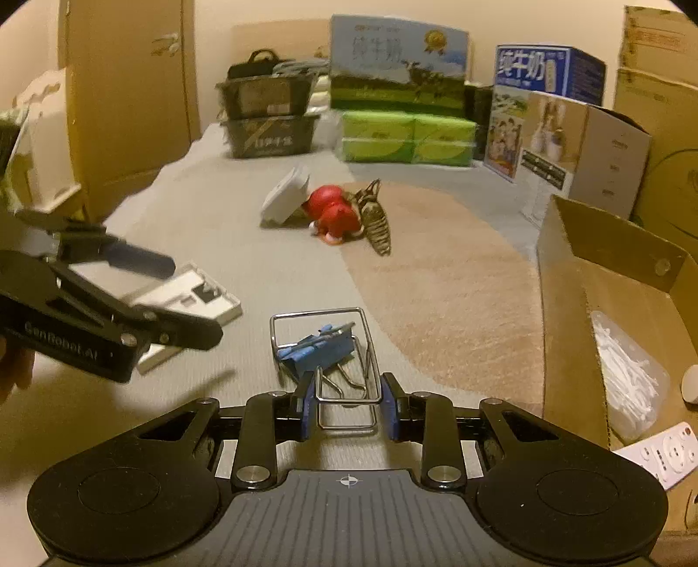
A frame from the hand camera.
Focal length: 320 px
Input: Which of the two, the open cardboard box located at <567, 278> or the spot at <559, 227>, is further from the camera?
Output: The spot at <559, 227> is more distant.
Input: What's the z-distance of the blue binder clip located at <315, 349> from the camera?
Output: The blue binder clip located at <315, 349> sits about 17.0 cm away.
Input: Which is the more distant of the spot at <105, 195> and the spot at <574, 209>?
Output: the spot at <105, 195>
